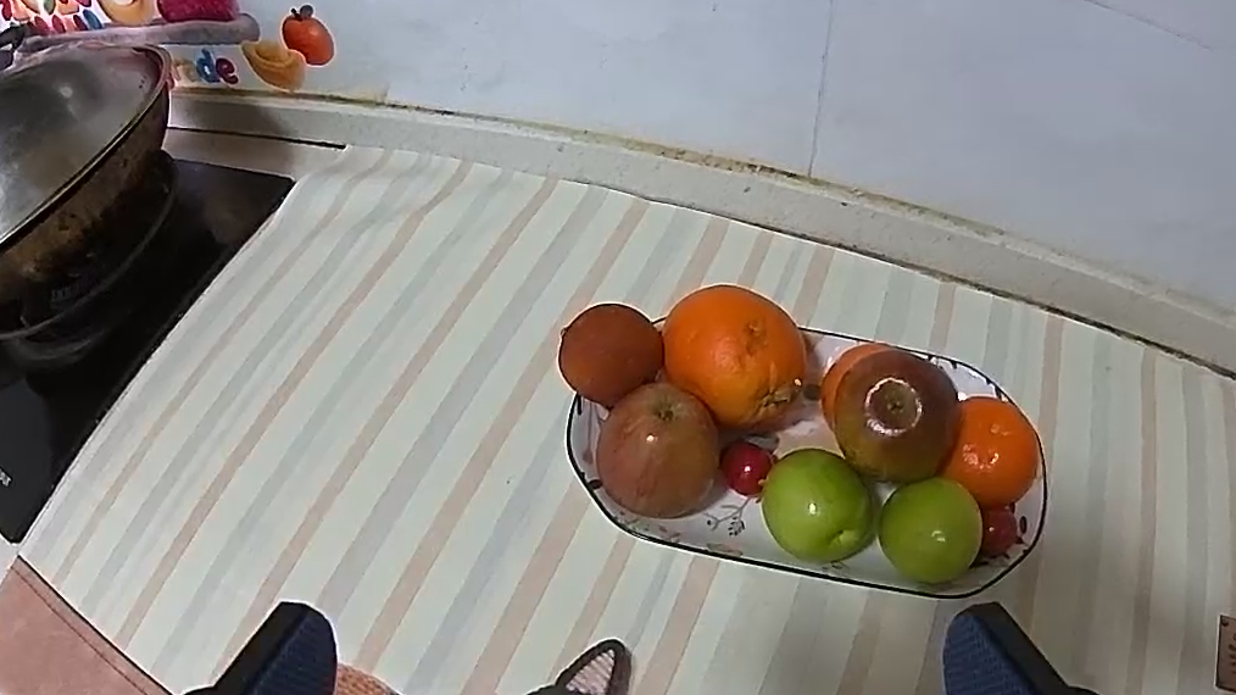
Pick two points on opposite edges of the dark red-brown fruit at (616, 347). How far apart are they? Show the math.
Actual size ~ 5.6 cm
Endpoints: (564, 379), (655, 324)
Apparent size = sqrt((655 - 564)**2 + (379 - 324)**2) = 106 px
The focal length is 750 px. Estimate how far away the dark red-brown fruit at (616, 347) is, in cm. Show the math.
Distance = focal length * actual size / apparent size = 750 * 5.6 / 106 = 39.6 cm
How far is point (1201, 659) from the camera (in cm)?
32.7
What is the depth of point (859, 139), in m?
0.463
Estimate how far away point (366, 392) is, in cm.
46.8
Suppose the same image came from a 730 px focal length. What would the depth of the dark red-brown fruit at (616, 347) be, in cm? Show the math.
Distance = focal length * actual size / apparent size = 730 * 5.6 / 106 = 38.6 cm
